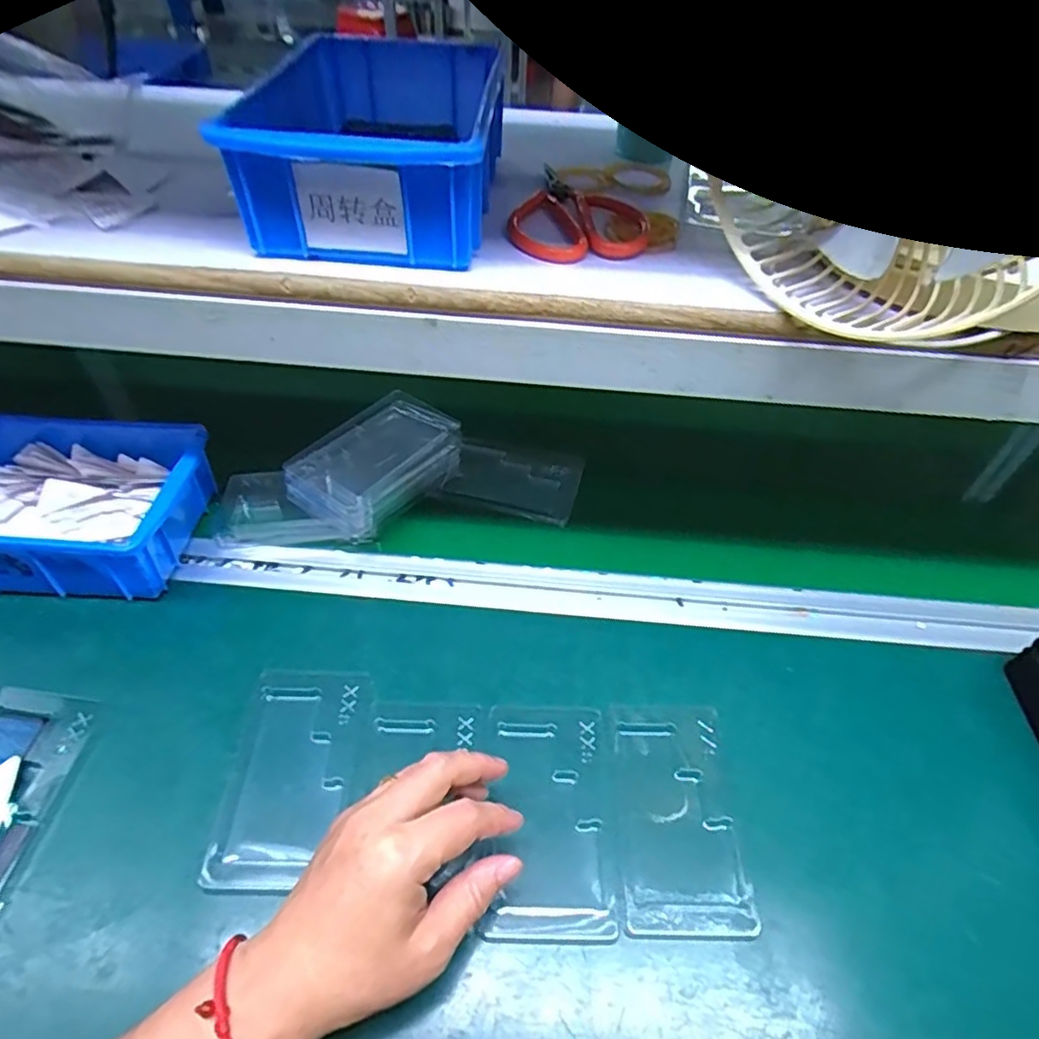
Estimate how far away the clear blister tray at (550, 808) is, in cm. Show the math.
Endpoints: (554, 707), (547, 943)
True size ≈ 14.0 cm
Size in the image = √((554 − 547)² + (943 − 707)²) = 236 px
Focal length ≈ 640 px
Depth = focal length × true size / size in the image = 640 × 14.0 / 236 = 38.0 cm
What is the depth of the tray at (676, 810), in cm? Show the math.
Endpoints: (671, 707), (693, 939)
True size ≈ 14.0 cm
Size in the image = √((693 − 671)² + (939 − 707)²) = 233 px
Depth = focal length × true size / size in the image = 640 × 14.0 / 233 = 38.5 cm
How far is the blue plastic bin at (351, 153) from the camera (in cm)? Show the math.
Endpoints: (201, 132), (502, 132)
True size ≈ 18.0 cm
Size in the image = 502 − 201 = 301 px
Depth = focal length × true size / size in the image = 640 × 18.0 / 301 = 38.3 cm
